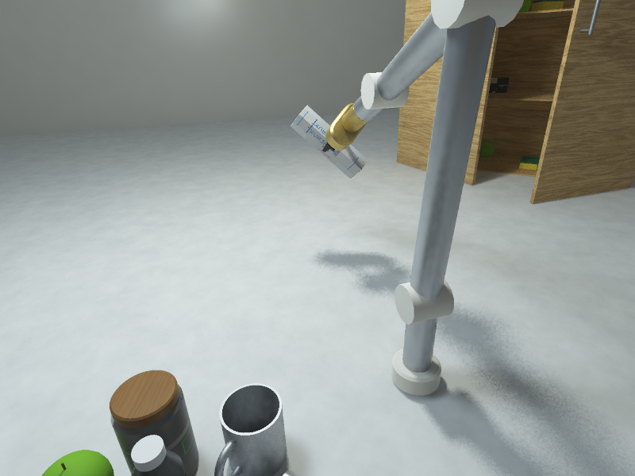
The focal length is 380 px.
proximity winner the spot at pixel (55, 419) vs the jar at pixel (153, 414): The jar at pixel (153, 414).
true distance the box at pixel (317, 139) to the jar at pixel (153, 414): 61.8 centimetres.
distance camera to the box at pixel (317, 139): 84.0 centimetres.
